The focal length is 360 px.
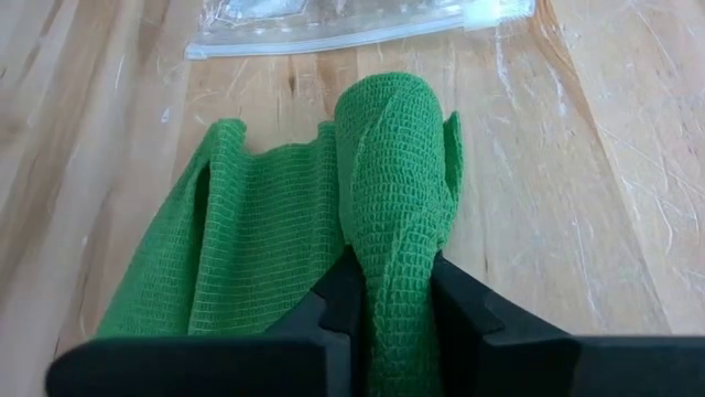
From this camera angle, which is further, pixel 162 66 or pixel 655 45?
pixel 162 66

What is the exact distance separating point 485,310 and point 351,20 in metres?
0.15

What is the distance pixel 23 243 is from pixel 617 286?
23.7 cm

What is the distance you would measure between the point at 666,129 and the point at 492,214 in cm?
6.8

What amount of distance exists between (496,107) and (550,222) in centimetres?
4.9

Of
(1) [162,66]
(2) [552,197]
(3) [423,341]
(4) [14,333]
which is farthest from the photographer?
(1) [162,66]

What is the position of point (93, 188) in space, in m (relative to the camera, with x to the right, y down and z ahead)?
(-0.124, -0.005, 0.164)

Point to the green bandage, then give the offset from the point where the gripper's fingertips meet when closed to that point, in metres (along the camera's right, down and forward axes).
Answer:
[329,210], offset (-0.021, -0.015, 0.023)

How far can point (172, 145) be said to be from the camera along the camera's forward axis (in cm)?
16.5

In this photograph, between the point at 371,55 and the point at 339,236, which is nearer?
the point at 339,236

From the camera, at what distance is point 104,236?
0.15m

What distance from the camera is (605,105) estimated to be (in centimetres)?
13.1

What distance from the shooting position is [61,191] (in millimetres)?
167

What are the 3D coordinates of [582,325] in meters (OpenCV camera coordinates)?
(0.067, 0.038, 0.107)

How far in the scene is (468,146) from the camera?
136 mm

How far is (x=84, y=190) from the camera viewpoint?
16.5 cm

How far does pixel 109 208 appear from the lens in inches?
6.22

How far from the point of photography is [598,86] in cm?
13.5
